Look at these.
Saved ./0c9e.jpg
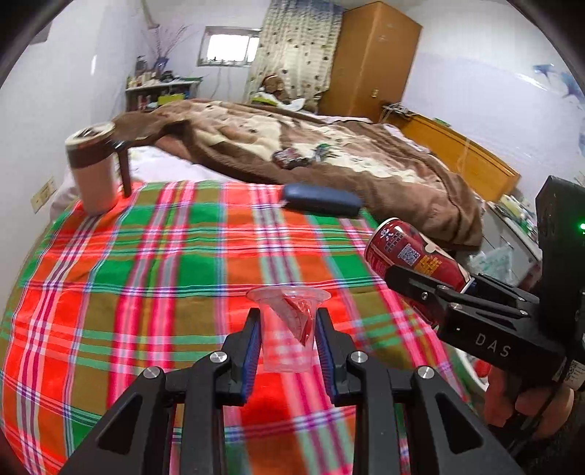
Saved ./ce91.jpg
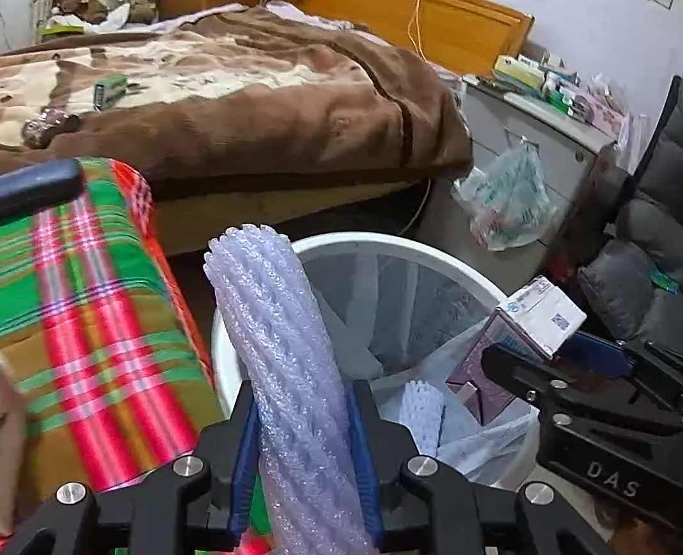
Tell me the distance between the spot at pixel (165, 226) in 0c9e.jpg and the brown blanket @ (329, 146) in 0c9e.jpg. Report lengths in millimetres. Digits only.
738

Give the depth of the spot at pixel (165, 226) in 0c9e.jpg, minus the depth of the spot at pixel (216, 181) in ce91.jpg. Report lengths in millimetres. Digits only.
-362

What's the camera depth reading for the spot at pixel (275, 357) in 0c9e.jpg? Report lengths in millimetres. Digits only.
109

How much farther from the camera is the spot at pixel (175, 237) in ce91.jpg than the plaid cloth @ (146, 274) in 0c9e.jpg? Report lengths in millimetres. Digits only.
431

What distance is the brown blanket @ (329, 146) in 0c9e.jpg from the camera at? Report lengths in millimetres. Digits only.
803

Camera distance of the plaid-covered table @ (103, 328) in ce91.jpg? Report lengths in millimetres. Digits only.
211

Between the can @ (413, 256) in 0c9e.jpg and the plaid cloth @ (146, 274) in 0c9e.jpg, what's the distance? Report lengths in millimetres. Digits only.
253

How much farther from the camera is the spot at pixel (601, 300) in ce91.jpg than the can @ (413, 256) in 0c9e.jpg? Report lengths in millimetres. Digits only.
351

